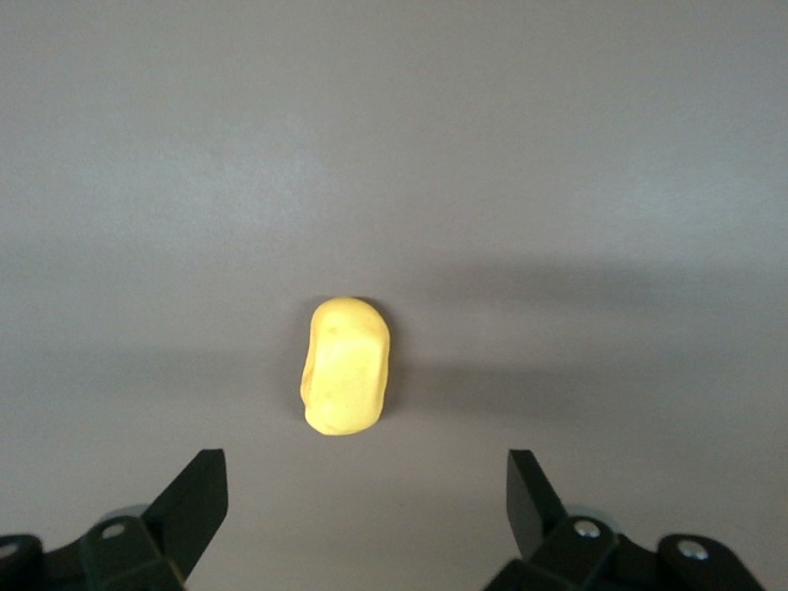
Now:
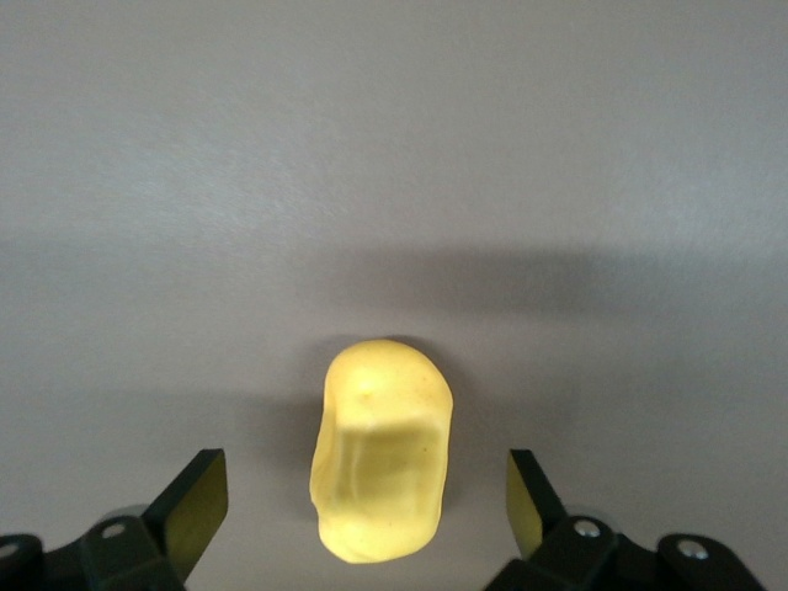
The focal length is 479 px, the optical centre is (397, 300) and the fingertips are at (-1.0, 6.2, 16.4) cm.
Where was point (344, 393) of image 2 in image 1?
[320, 327]
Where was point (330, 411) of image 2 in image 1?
[314, 339]
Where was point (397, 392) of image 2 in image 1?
[352, 326]
